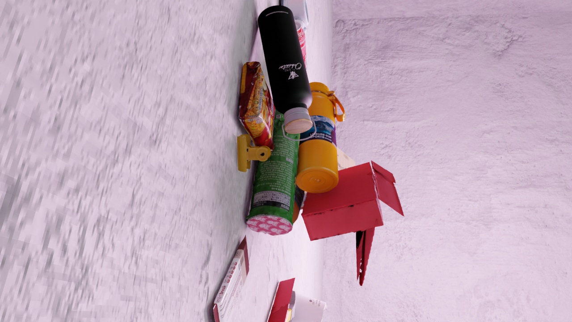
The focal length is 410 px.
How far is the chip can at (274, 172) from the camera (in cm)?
69.5
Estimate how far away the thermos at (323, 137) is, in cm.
78.6
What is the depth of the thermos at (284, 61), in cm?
64.9
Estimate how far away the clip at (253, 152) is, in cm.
58.3
